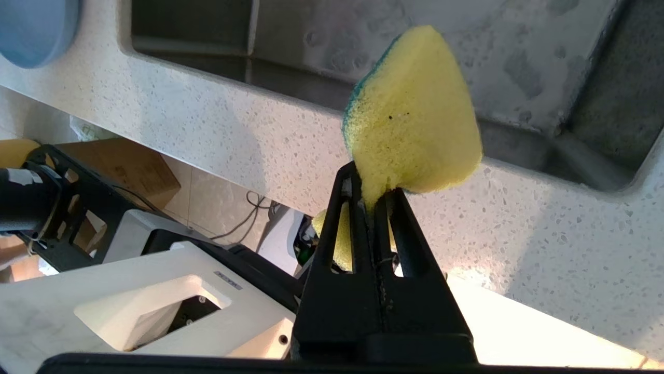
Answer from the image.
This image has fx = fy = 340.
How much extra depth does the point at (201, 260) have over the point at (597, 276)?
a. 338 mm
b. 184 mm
b
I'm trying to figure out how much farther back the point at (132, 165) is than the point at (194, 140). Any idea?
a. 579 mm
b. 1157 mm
b
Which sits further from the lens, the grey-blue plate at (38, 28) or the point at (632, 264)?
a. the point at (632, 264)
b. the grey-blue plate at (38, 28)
b
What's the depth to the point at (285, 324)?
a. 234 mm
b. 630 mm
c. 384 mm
c
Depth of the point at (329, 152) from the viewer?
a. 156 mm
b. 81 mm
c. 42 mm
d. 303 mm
d
